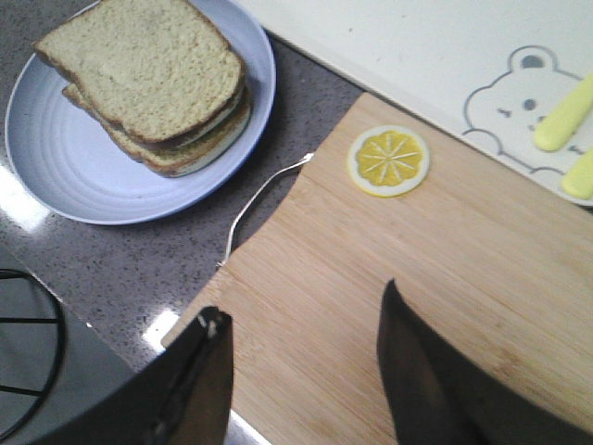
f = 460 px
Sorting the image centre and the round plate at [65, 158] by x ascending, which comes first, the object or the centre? the object
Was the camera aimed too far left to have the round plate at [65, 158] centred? no
